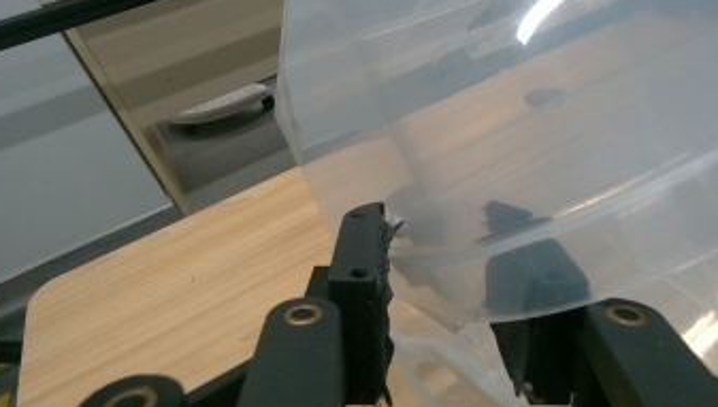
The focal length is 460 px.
Q1. Give me the depth of the surface at [22, 160]. Round it.
A1. 1.2 m

Q2. What's the camera depth reading for the surface at [18, 297]? Round it.
A2. 1.4 m

Q3. Does the surface at [295, 261] lie beyond 0.8 m of the camera?
A3. No

Q4. Is it more than 0.8 m from the camera to the surface at [3, 226]?
A4. Yes

Q5. Has the surface at [186, 220] got more than 1 m of space between it and the camera?
A5. No

Q6. Quick one: the surface at [533, 280] nearer the lens than the surface at [118, 64]?
A6. Yes

Q7. Any idea how far the surface at [186, 220] is from the surface at [533, 280]? Round it.
A7. 0.4 m

